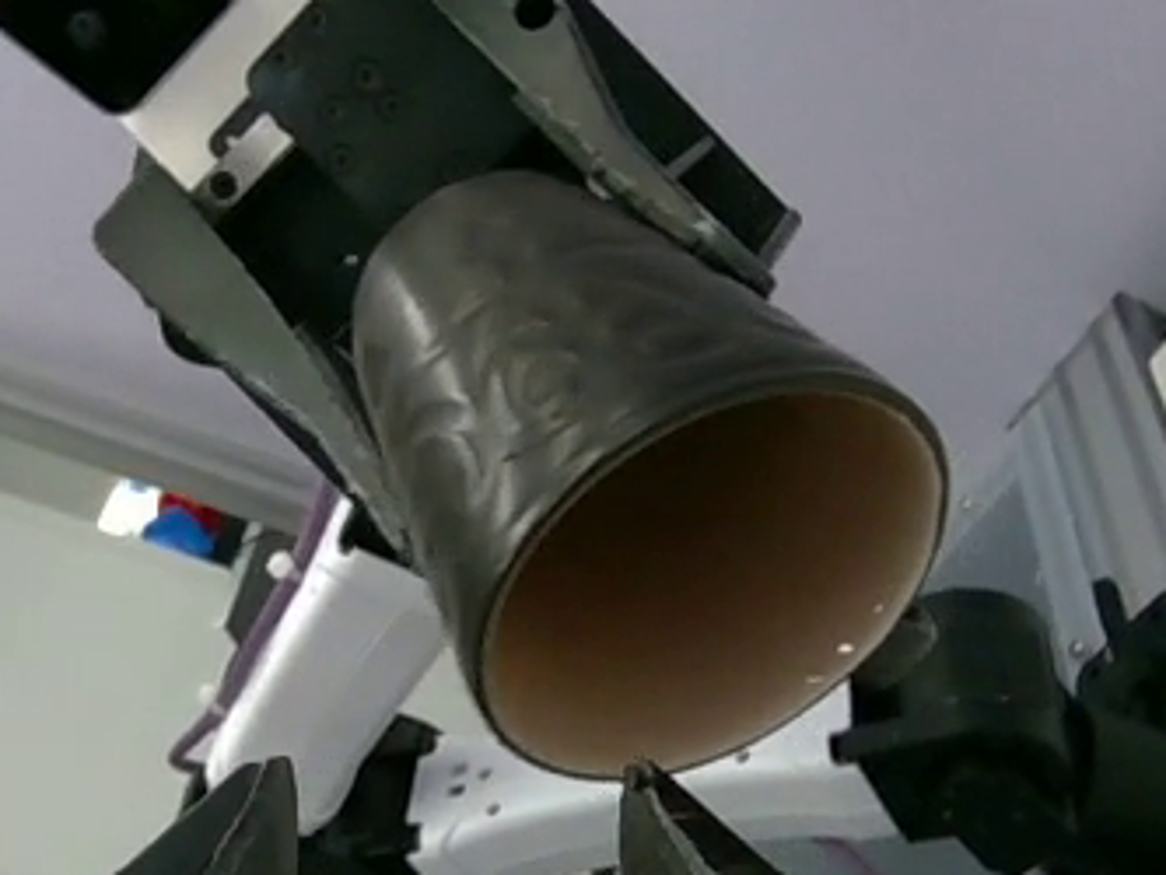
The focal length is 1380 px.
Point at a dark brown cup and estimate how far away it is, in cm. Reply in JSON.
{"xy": [674, 505], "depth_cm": 20.2}
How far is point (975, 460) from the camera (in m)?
0.788
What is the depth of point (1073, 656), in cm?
63.7
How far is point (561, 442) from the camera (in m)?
0.158
